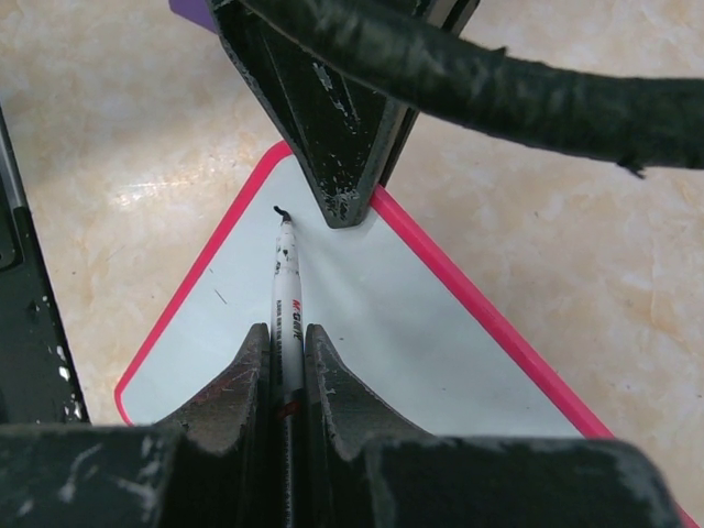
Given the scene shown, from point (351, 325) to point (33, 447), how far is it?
16.0 cm

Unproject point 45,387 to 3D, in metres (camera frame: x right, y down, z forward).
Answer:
(-0.246, 0.099, 0.357)

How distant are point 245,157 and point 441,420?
28.7 centimetres

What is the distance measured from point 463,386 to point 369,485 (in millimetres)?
150

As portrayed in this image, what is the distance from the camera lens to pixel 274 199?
7.22 inches

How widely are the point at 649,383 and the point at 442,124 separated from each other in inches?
10.41

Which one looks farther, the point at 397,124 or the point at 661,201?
the point at 661,201

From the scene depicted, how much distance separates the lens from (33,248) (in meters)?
0.372

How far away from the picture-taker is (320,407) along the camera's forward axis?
80 mm

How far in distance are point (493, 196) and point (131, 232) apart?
30.3 centimetres

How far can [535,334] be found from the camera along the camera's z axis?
0.392 meters

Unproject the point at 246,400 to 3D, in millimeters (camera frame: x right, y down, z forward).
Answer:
(-18, 24, 81)

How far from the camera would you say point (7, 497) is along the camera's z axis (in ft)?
0.093

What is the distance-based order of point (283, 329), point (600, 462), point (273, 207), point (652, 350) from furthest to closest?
point (652, 350) → point (273, 207) → point (283, 329) → point (600, 462)

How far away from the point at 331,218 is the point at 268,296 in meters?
0.061

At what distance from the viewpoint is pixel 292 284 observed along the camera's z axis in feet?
0.498

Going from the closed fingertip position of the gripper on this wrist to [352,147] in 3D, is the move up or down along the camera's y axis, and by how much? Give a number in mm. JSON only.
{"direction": "up", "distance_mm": 56}

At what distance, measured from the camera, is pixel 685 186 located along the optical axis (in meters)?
0.419

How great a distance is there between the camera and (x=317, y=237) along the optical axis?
0.180 m

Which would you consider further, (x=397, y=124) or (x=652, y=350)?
(x=652, y=350)

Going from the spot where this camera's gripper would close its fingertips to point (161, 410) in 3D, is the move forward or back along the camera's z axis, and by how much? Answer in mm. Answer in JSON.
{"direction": "forward", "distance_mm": 150}

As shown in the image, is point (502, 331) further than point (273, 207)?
No

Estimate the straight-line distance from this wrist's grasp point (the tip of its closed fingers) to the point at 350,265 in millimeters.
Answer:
40

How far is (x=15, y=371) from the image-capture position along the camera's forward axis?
14.00 inches

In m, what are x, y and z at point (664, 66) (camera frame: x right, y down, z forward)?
(0.268, -0.170, 0.434)

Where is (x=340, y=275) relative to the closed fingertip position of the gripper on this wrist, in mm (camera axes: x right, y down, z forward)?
(14, -17, 34)

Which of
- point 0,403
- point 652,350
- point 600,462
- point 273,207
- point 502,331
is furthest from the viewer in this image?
point 652,350
